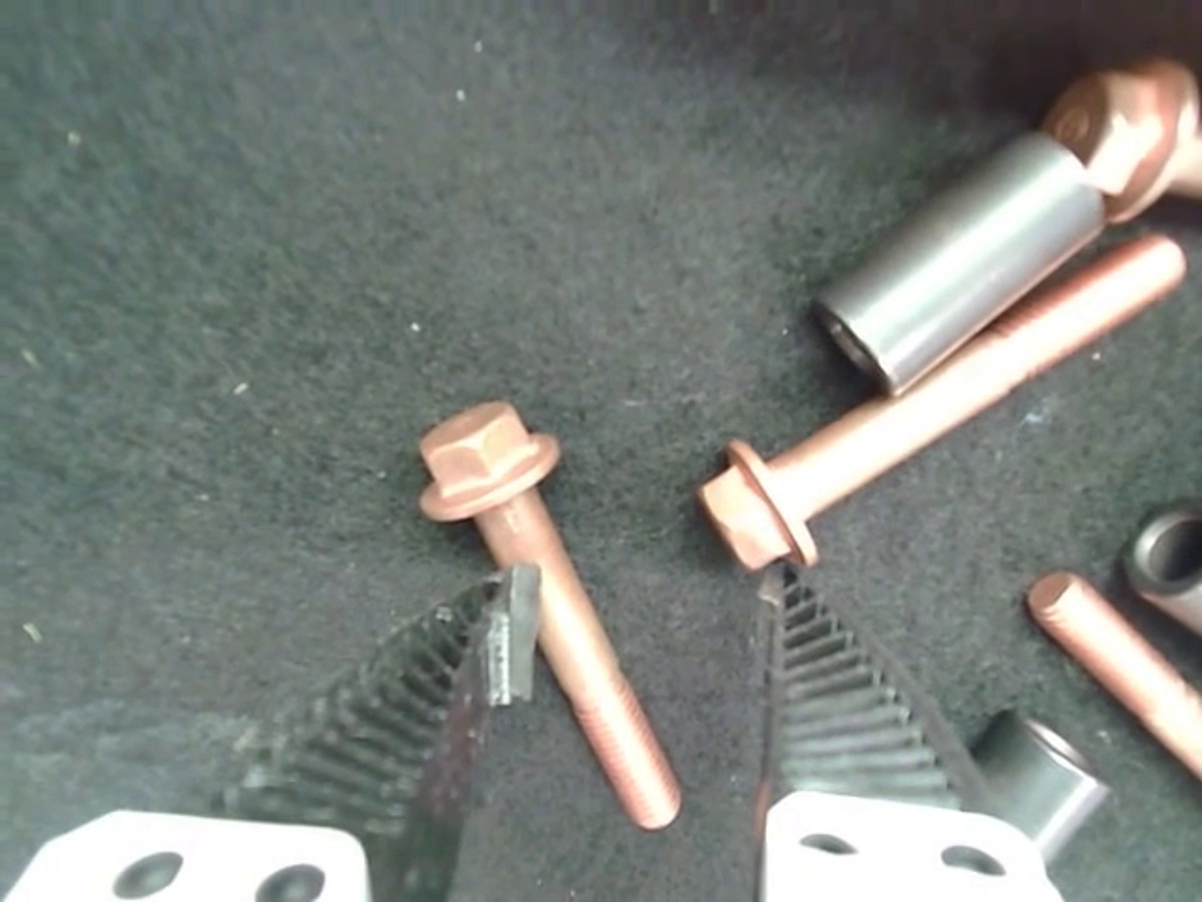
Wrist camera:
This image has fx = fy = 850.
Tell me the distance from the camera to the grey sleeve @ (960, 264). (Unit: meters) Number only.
0.101
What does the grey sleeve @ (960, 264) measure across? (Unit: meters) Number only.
0.017
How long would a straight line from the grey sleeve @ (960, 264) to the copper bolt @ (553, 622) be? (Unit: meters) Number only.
0.073
